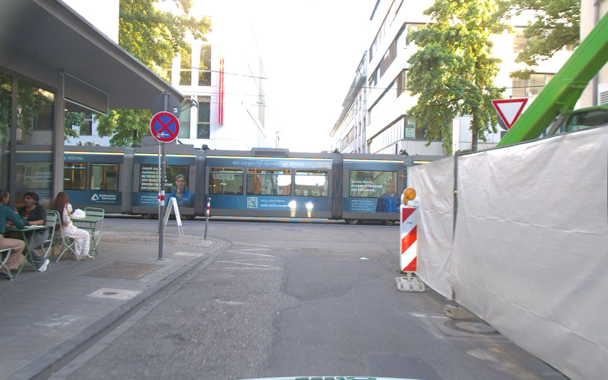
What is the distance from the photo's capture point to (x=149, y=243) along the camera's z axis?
14.0 meters

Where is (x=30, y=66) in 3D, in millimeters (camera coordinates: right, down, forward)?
(-4781, -1962, 8782)

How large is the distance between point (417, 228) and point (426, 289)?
96 cm

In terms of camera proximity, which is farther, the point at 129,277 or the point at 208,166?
the point at 208,166

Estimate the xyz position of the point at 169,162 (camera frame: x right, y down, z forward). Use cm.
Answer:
(-667, -111, 2442)

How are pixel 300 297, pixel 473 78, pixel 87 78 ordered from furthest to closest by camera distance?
pixel 473 78, pixel 87 78, pixel 300 297

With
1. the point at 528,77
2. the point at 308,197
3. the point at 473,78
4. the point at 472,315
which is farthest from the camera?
the point at 473,78

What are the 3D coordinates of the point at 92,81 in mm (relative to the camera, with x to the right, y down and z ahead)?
(-4503, -2080, 10629)

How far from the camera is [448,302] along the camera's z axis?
7913 mm

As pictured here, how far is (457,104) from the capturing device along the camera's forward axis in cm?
3563

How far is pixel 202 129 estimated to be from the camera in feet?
117

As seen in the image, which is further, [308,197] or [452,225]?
[308,197]

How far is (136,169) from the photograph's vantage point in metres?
24.5

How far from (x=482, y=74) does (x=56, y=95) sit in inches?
1019

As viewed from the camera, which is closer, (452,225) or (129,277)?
(452,225)

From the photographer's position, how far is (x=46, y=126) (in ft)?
31.3

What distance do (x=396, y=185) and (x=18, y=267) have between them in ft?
62.7

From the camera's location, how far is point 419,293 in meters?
8.05

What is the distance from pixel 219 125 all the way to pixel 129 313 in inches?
1162

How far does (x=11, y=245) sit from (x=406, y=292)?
5.89 meters

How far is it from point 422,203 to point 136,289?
4682mm

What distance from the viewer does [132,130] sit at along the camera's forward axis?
29.6m

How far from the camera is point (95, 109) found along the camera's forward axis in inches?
454
